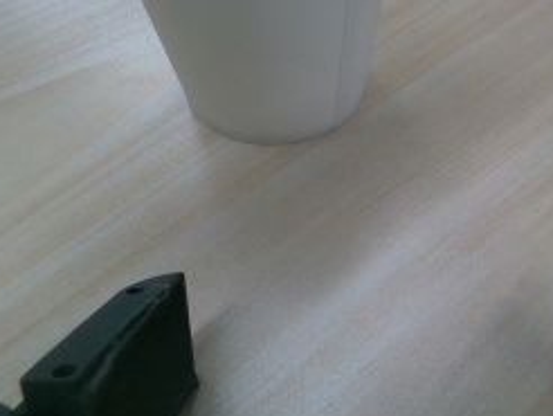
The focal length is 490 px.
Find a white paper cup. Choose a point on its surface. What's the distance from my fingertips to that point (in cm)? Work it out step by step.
Where the fingertips would meet: pixel (374, 302), depth ≈ 11.4 cm
White paper cup: pixel (270, 57), depth ≈ 10.9 cm
Ahead = object depth - fingertip depth = 10.9 - 11.4 = -0.5 cm
Right of the fingertips ≈ -2.4 cm
Down from the fingertips ≈ -5.5 cm
Straight-line distance = √(ahead² + right² + down²) = √((-0.5)² + (-2.4)² + (-5.5)²) = 6.0 cm
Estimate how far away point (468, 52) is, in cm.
15.4
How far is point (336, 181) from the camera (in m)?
0.129
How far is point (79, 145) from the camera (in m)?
0.134
